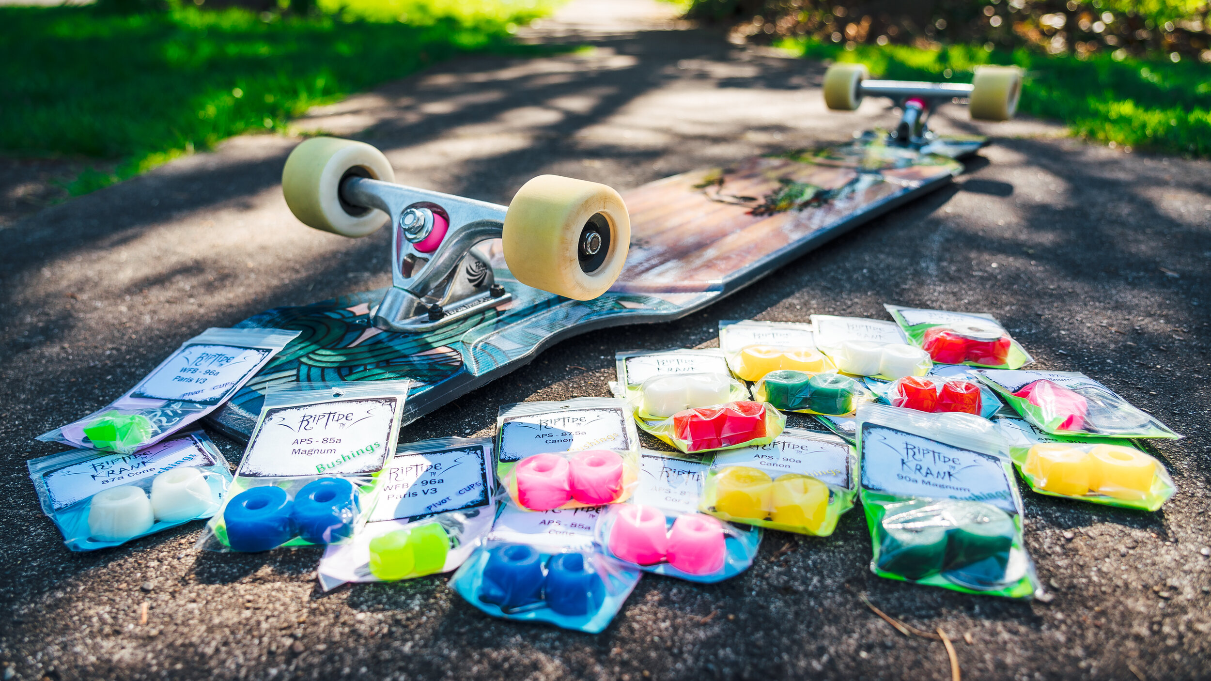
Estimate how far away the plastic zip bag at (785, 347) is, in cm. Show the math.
Endpoints: (728, 364), (834, 364)
Real size: about 6.7 cm
Apparent size = 834 - 728 = 106 px
Focal length: about 900 px
Depth = focal length * real size / apparent size = 900 * 6.7 / 106 = 56.9 cm
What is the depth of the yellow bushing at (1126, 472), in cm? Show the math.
Endpoints: (1090, 471), (1155, 471)
Real size: about 3.2 cm
Apparent size = 1155 - 1090 = 65 px
Depth = focal length * real size / apparent size = 900 * 3.2 / 65 = 44.3 cm
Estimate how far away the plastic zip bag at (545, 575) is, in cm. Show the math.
Endpoints: (454, 574), (641, 574)
Real size: about 7.9 cm
Apparent size = 641 - 454 = 187 px
Depth = focal length * real size / apparent size = 900 * 7.9 / 187 = 38.0 cm
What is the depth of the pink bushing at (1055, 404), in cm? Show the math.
Endpoints: (1019, 390), (1083, 424)
Real size: about 4.0 cm
Apparent size = sqrt((1083 - 1019)^2 + (424 - 390)^2) = 72 px
Depth = focal length * real size / apparent size = 900 * 4.0 / 72 = 50.0 cm
